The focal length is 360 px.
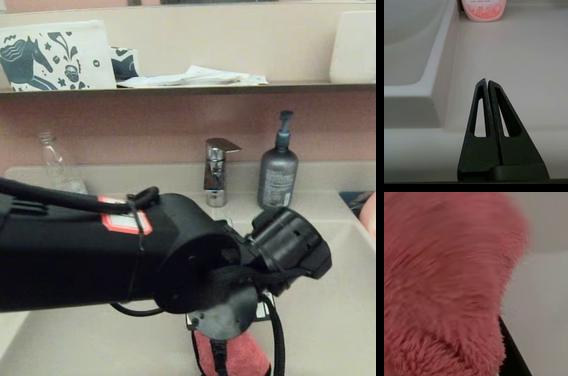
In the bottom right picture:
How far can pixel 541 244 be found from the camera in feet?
0.84

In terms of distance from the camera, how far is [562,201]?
0.849 ft

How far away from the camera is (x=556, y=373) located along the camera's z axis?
0.24 m

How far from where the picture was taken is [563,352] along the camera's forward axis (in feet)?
0.81

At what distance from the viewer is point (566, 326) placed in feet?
0.82

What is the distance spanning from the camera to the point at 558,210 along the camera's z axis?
259 millimetres
